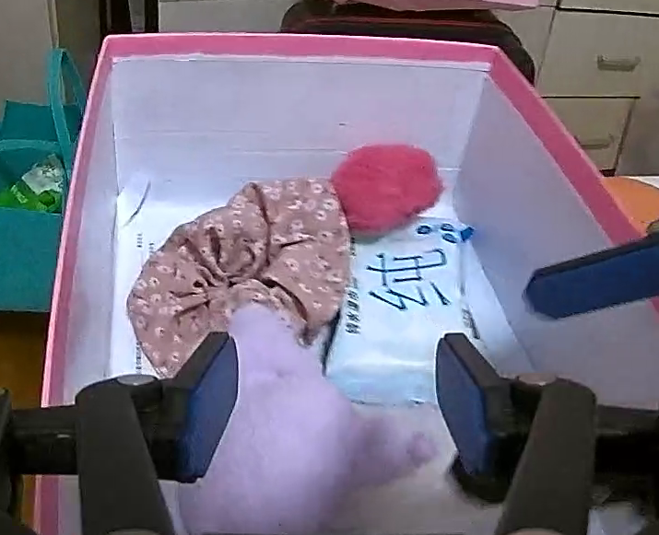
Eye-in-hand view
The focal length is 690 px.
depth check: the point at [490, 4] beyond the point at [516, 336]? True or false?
true

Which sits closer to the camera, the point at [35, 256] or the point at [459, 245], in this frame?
the point at [459, 245]

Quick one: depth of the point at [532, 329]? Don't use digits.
three hundred twenty-one millimetres

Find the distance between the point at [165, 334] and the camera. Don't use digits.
two hundred ninety-nine millimetres

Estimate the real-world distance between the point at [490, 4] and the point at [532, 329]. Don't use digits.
seven hundred six millimetres

